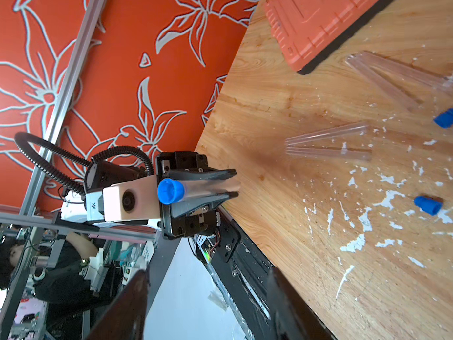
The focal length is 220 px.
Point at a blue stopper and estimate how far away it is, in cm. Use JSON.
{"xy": [426, 203], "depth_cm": 25.5}
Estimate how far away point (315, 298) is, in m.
0.331
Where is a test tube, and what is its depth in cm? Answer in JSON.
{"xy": [358, 127], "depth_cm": 34.6}
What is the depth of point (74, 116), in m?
0.648
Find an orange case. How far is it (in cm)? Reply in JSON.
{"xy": [323, 1], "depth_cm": 41.6}
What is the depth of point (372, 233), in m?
0.298
